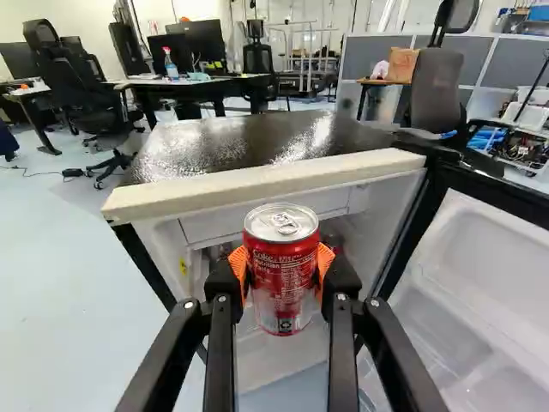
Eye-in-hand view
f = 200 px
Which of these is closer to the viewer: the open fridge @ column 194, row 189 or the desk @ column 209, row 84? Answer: The open fridge.
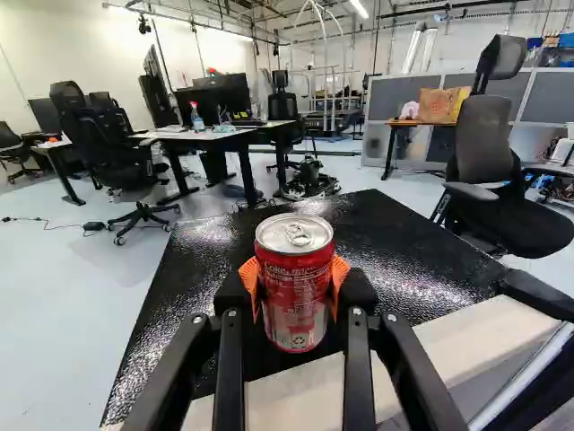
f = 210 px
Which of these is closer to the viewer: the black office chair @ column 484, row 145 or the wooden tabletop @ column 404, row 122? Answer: The black office chair.
